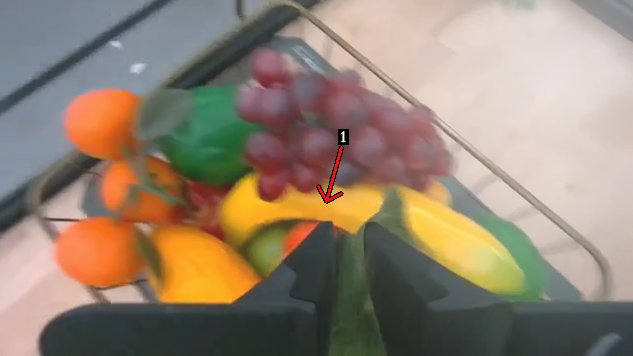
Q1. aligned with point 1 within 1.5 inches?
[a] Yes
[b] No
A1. a

